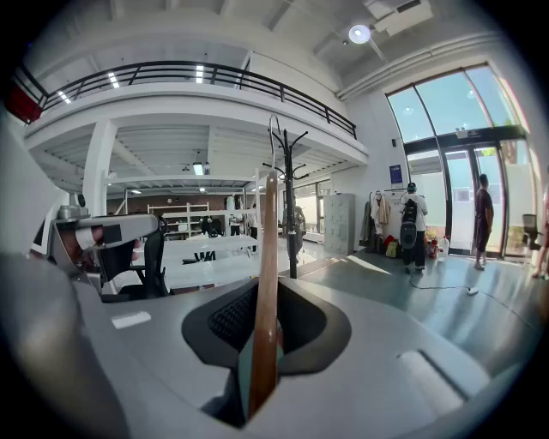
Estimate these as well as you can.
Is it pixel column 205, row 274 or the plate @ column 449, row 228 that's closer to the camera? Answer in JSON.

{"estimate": null}

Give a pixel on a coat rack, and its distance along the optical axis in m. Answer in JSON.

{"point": [292, 196], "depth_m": 0.87}

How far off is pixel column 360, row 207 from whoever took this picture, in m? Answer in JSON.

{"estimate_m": 3.30}

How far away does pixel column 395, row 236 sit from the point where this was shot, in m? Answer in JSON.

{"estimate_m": 2.51}

